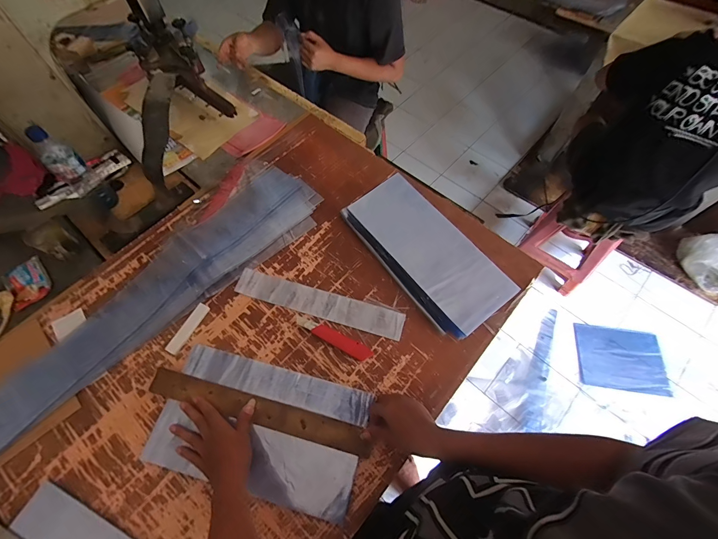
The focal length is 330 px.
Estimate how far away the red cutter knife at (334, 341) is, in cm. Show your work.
Edges: (295, 319), (371, 357)
True size parallel to the image plane ~ 17.4 cm
Size in pixels = sqrt((371 - 295)**2 + (357 - 319)**2) = 85 px
Depth = focal length * true size / size in pixels = 330 * 17.4 / 85 = 67.6 cm
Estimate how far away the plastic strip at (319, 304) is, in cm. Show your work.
Edges: (238, 279), (403, 327)
True size parallel to the image plane ~ 37.6 cm
Size in pixels = sqrt((403 - 238)**2 + (327 - 279)**2) = 172 px
Depth = focal length * true size / size in pixels = 330 * 37.6 / 172 = 72.1 cm
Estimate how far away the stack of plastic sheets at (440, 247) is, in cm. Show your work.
Edges: (365, 193), (489, 317)
True size parallel to the image plane ~ 38.8 cm
Size in pixels = sqrt((489 - 365)**2 + (317 - 193)**2) = 175 px
Depth = focal length * true size / size in pixels = 330 * 38.8 / 175 = 73.2 cm
